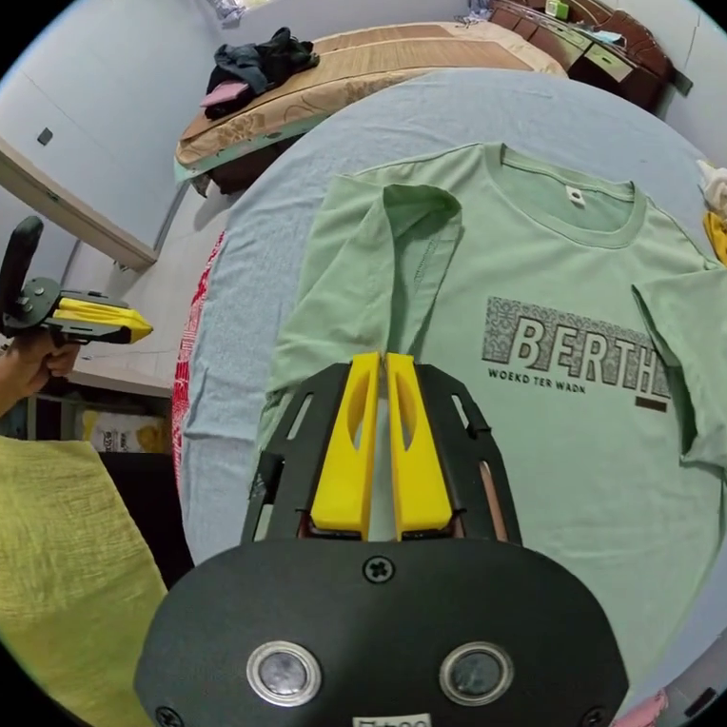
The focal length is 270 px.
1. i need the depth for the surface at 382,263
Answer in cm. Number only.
26.2
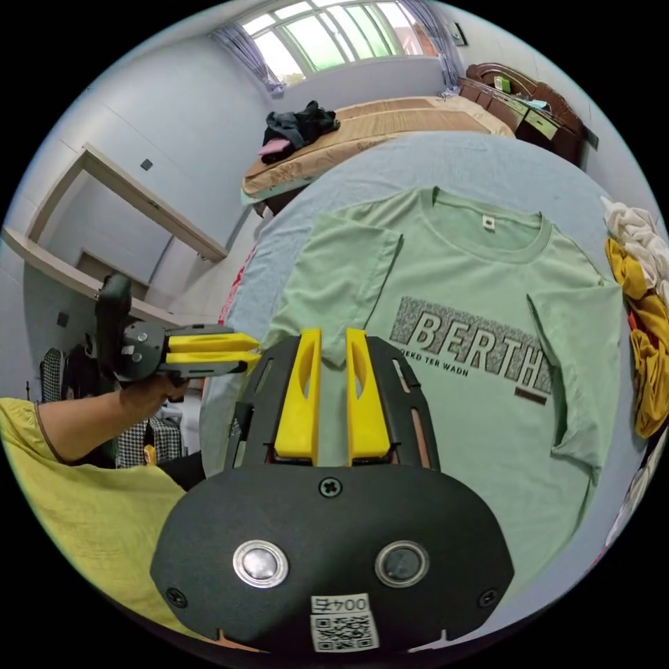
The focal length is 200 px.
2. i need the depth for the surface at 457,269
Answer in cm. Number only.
25.6
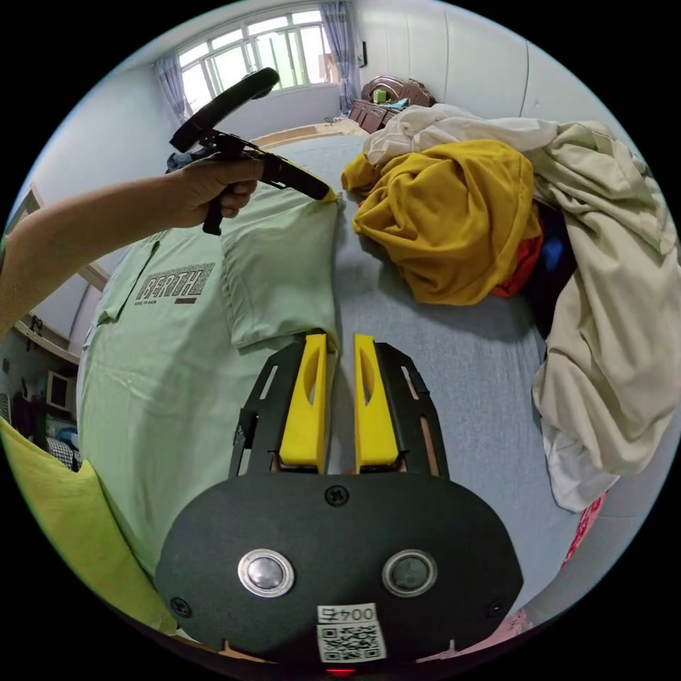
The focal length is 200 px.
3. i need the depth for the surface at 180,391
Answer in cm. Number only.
21.9
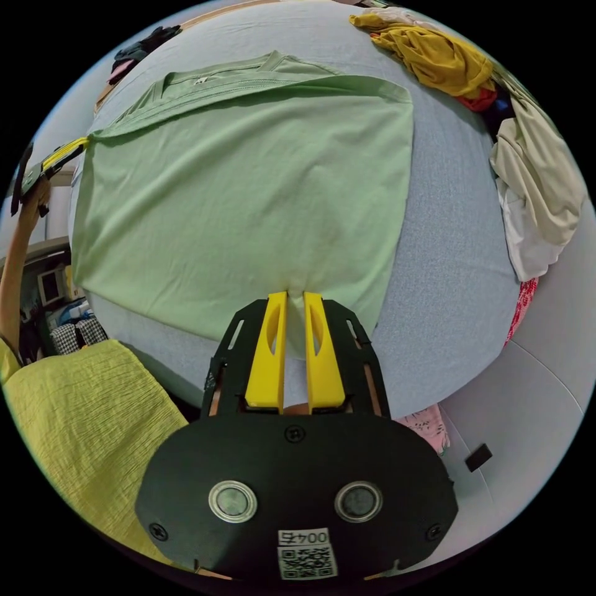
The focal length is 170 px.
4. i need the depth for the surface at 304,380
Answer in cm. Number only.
27.5
